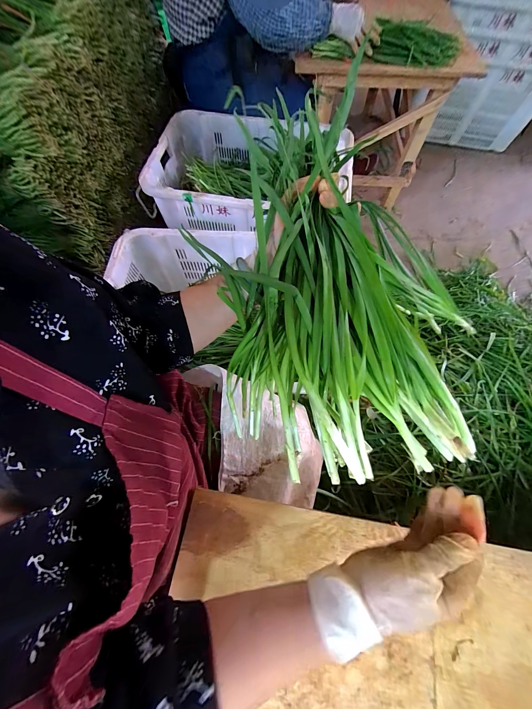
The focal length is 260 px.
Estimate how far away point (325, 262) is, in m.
0.218
